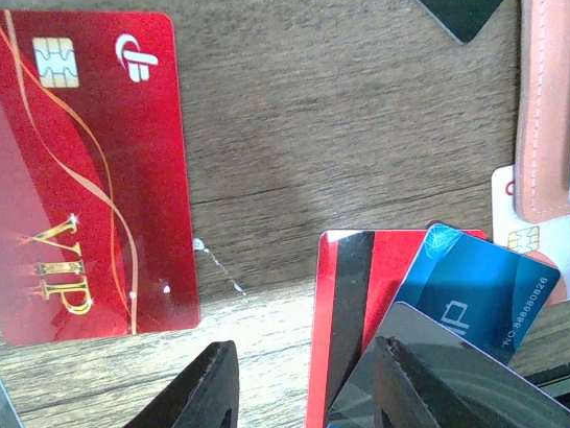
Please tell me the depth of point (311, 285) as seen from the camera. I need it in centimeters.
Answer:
Somewhere near 12.4 centimeters.
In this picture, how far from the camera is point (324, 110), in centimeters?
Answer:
10.9 centimeters.
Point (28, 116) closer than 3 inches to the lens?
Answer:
nope
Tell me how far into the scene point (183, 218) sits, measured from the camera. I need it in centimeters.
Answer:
Point (183, 218) sits about 11.3 centimeters away.
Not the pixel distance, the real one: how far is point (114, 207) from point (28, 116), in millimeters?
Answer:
Looks like 29 millimeters.
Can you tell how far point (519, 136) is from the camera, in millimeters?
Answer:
The camera is 116 millimeters from point (519, 136).
